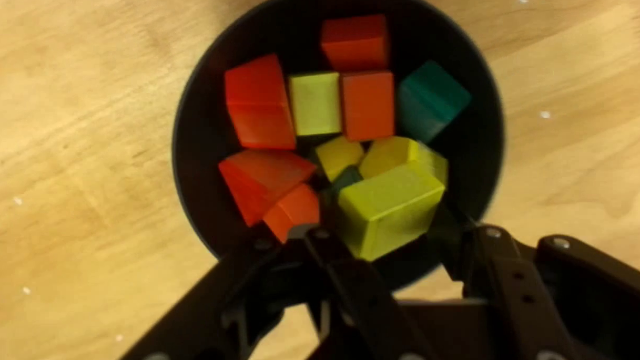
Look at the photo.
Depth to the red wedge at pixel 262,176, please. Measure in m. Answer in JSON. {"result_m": 0.219}
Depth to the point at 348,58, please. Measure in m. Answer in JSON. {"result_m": 0.207}
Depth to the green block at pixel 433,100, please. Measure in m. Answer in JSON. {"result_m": 0.207}
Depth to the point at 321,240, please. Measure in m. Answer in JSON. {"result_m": 0.121}
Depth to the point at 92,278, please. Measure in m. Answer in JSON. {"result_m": 0.289}
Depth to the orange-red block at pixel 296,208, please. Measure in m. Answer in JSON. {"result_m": 0.215}
